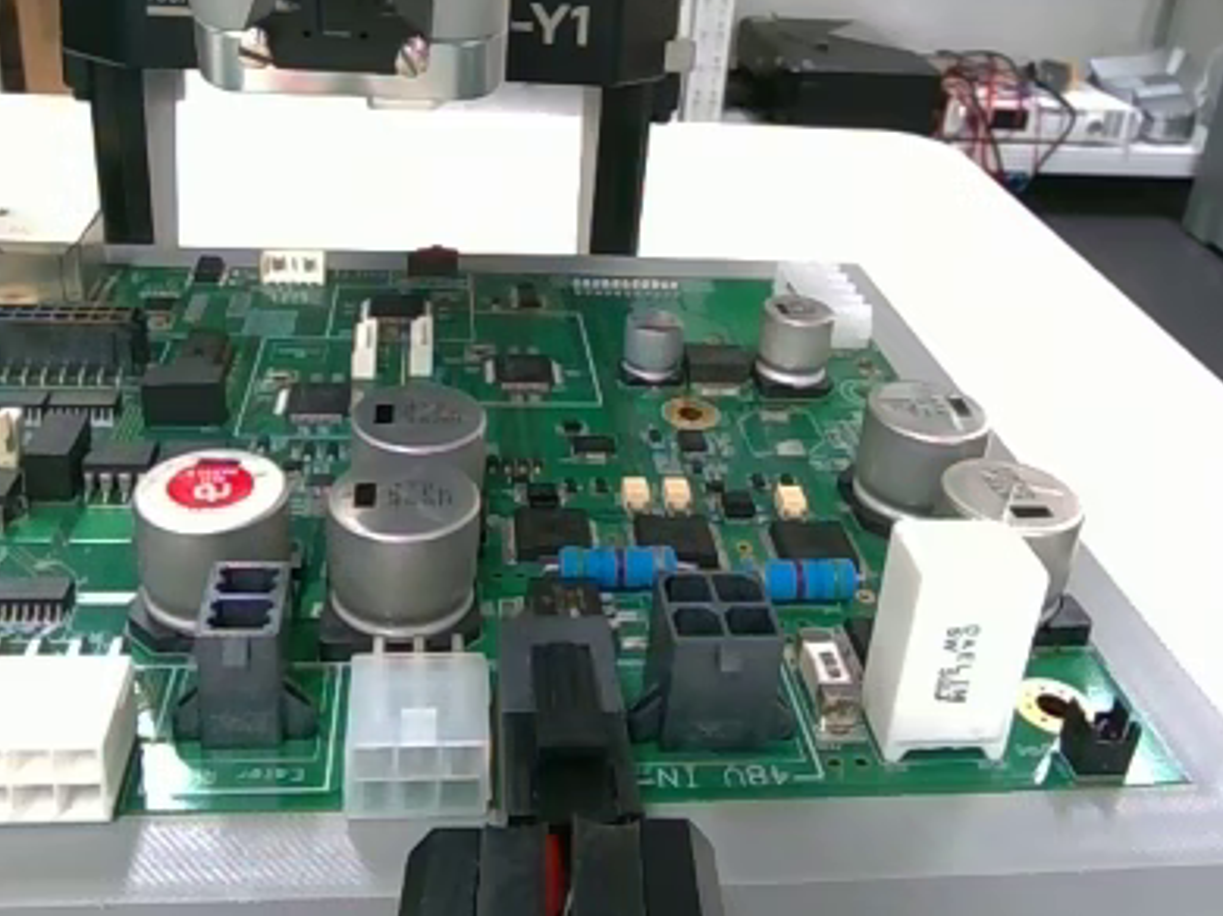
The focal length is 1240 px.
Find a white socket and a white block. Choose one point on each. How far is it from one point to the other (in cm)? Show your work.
White socket: at (415, 738), depth ≈ 12.6 cm
White block: at (948, 638), depth ≈ 12.8 cm
Gap across the image ≈ 5.6 cm
Depth gap = 12.8 - 12.6 = 0.2 cm
Straight-line distance = √(gap across the image² + depth gap²) = √(5.6² + 0.2²) = 5.6 cm
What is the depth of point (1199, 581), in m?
0.427
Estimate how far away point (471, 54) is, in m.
0.159
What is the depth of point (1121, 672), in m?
0.150
